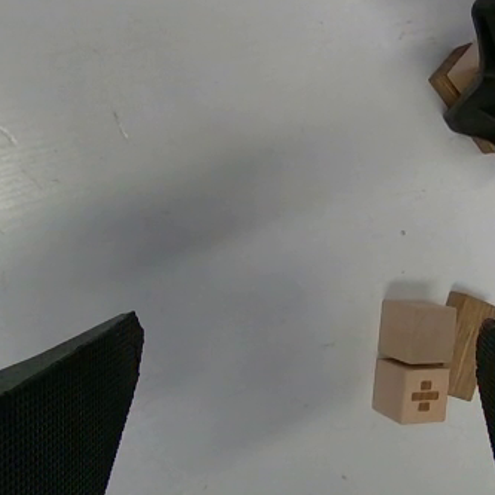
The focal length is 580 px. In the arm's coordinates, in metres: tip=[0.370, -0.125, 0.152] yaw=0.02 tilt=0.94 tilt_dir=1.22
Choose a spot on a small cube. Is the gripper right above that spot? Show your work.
Small cube: pixel (411, 394)
Spot straight below the gripper: (182, 286)
Offset right in the image: about 0.116 m
Offset up in the image: about -0.058 m
Image right, in the arm's axes = (cos(yaw), sin(yaw)) = (cos(0.02), sin(0.02)) = (1.000, 0.020)
Image up, in the arm's axes = (-sin(yaw), cos(yaw)) = (-0.020, 1.000)
Move = offset right * image right + offset up * image up = 0.116 * (1.000, 0.020) + (-0.058) * (-0.020, 1.000) = (0.117, -0.056) m
New position = tip + move = (0.370, -0.125) + (0.117, -0.056) = (0.487, -0.181) m
Length of the move = sqrt(0.117^2 + (-0.056)^2) = 0.130 m
Lined up (within 0.02 m)? 0.130 >= 0.02, so no
